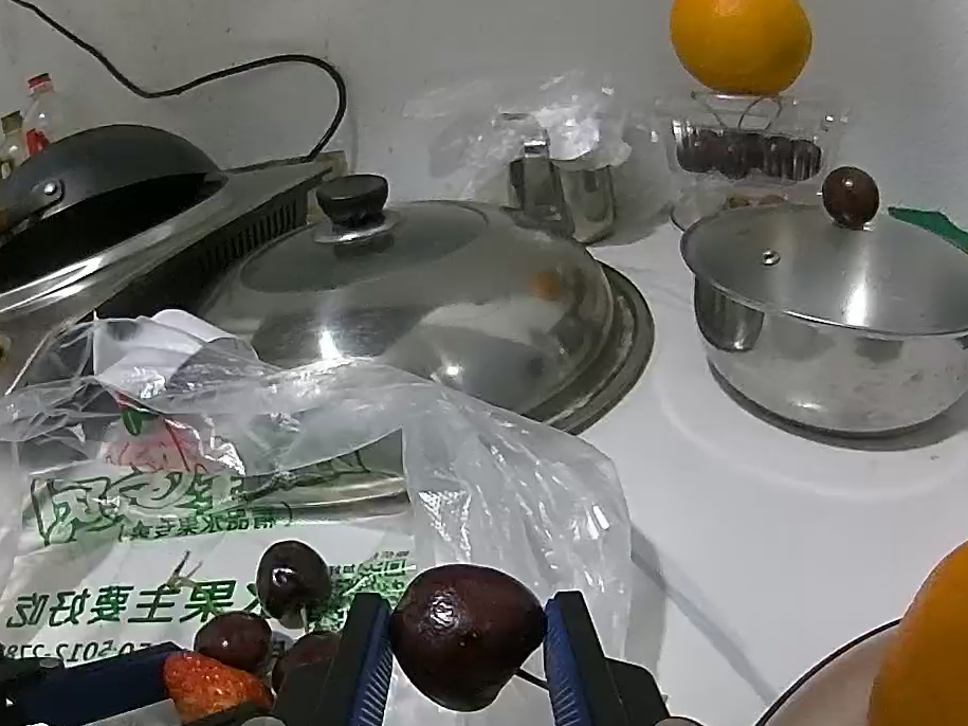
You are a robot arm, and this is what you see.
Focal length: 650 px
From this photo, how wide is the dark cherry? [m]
0.026 m
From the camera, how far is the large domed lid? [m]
0.324 m
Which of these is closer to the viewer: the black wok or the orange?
the orange
